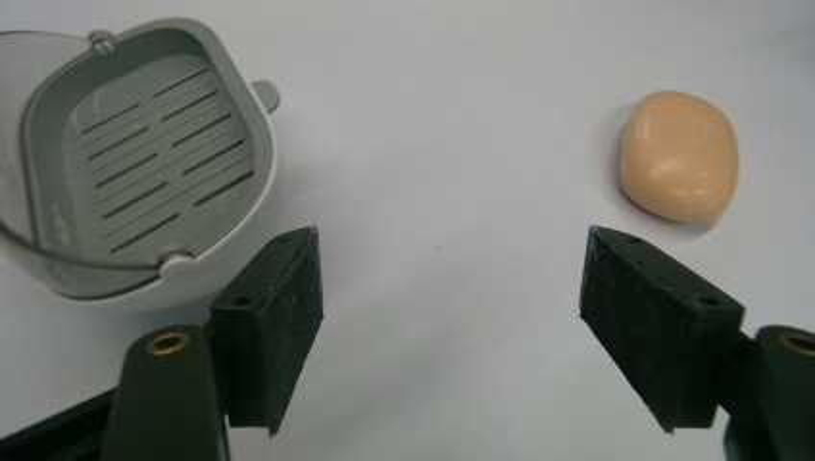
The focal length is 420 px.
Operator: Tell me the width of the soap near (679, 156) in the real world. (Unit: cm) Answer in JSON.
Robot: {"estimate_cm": 5.7}
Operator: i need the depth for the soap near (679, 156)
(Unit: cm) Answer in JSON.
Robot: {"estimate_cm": 20.4}
